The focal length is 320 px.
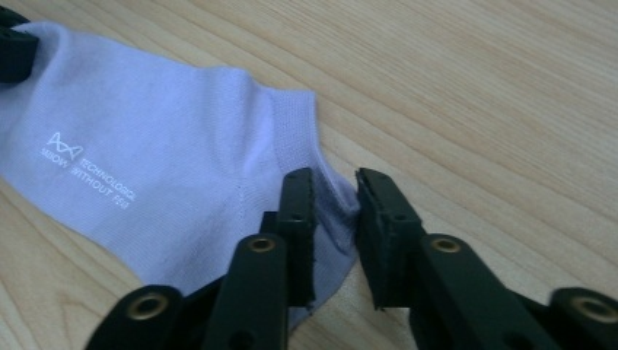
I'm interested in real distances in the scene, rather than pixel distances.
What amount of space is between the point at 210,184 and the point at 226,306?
69 millimetres

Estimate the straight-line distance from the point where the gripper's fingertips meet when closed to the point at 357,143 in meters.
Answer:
0.024

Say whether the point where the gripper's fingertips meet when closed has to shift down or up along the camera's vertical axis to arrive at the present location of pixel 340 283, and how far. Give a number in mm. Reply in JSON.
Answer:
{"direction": "down", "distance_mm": 26}

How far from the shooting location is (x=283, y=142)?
0.379 feet

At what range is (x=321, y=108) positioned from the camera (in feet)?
0.432

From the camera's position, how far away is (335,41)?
0.482 ft

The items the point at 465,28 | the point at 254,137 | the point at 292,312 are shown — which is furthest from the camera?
the point at 465,28

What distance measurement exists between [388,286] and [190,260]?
0.052 m

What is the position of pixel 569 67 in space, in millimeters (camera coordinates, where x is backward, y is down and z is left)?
(-131, -44, -108)

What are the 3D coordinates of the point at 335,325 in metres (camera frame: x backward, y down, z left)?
(-0.098, 0.047, -0.009)

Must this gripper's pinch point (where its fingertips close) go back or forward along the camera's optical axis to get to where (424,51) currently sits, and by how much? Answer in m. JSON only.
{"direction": "forward", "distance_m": 0.028}

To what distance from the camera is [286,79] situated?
5.50 inches

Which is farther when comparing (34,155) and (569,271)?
(34,155)

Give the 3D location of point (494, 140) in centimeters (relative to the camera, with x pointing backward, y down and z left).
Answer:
(-11.9, -1.3, -7.1)

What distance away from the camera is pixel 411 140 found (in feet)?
0.401

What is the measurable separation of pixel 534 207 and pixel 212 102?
12.4 cm

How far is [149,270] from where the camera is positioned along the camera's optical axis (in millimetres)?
86

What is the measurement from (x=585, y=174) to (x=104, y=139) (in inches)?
7.18

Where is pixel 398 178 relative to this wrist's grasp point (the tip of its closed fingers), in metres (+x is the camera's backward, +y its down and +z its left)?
(-0.004, -0.005, -0.024)

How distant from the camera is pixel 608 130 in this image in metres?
0.117

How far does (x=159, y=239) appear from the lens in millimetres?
94

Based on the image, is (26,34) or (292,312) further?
(26,34)

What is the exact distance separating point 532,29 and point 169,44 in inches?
6.65

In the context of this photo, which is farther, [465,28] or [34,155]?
[465,28]

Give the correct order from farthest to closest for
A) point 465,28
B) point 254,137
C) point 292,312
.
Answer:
1. point 465,28
2. point 254,137
3. point 292,312

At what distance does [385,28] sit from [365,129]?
2.22 inches

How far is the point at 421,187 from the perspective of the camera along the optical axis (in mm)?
114
